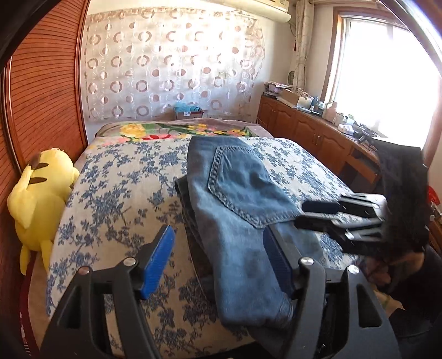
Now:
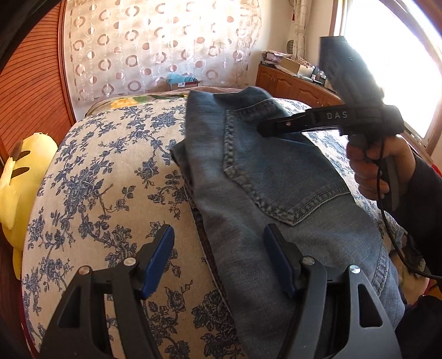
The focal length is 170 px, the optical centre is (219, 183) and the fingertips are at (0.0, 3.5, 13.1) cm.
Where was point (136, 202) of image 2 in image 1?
[148, 220]
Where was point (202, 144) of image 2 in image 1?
[197, 177]
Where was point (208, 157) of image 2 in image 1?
[201, 186]
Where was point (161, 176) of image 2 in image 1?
[166, 204]
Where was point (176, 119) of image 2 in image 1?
[178, 159]
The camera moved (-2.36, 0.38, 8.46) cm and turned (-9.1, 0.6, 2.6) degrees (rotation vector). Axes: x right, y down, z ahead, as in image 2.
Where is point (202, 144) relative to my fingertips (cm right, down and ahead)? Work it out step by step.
Match in image 1: (197, 177)
Lens distortion: too large to triangulate
Depth by eye ~ 16.2 cm
Right of the camera = (x - centre x) * depth / focal length = (202 - 219) * 16.2 / 170 = -1.6 cm
Down from the camera = (y - centre y) * depth / focal length = (144 - 183) * 16.2 / 170 = -3.7 cm
From the fingertips = (right, down, depth) - fingertips = (-1.6, -3.7, 16.2) - (0.0, 3.5, 13.1) = (-1.6, -7.2, 3.1) cm
Is that point where the fingertips would close? no
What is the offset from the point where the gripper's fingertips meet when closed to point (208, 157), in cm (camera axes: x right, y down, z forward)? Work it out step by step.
Match in image 1: (201, 186)
Lens distortion: small
With the camera's turn undone = (201, 186) rotated by (9.1, -0.6, -2.6) degrees = (199, 160)
Parallax in x = 199 - 208 = -9 px, too small to triangulate
Depth by eye ~ 15.4 cm
Right of the camera = (x - centre x) * depth / focal length = (208 - 219) * 15.4 / 170 = -1.0 cm
Down from the camera = (y - centre y) * depth / focal length = (157 - 183) * 15.4 / 170 = -2.4 cm
From the fingertips = (right, down, depth) - fingertips = (-1.0, -2.4, 15.4) - (0.0, 3.5, 13.1) = (-1.0, -5.9, 2.3) cm
Is that point where the fingertips would close? no
